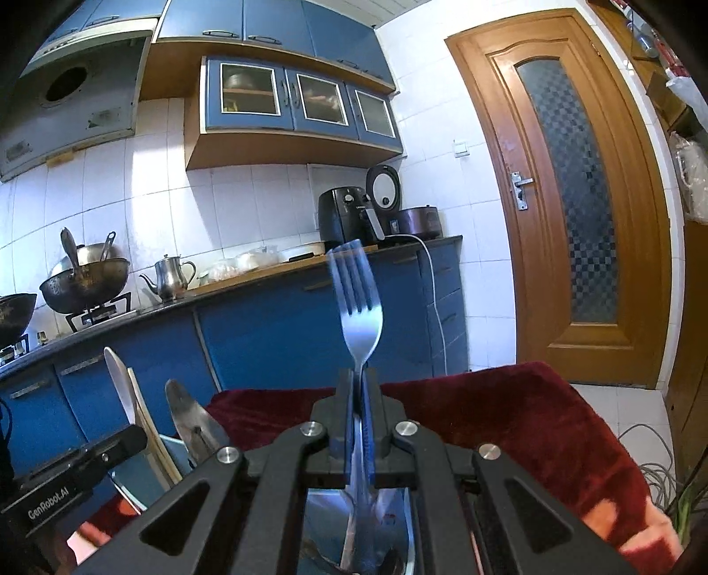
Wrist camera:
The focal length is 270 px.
In camera coordinates, the steel fork seen at (x=358, y=309) has a depth of fourteen centimetres.
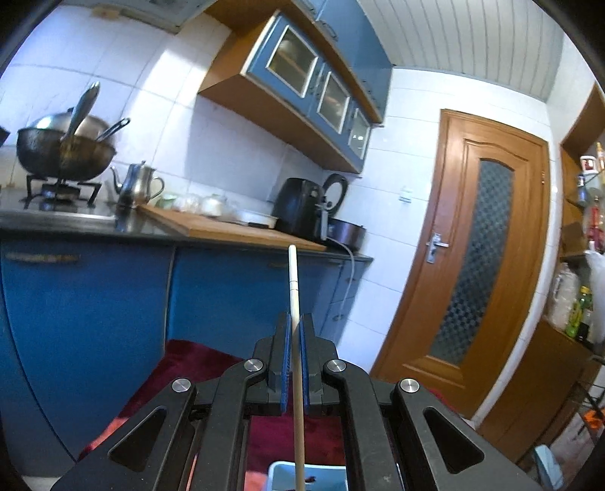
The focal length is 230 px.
In camera coordinates, the spot at (x=273, y=166) has a depth of one hundred twenty-four centimetres.
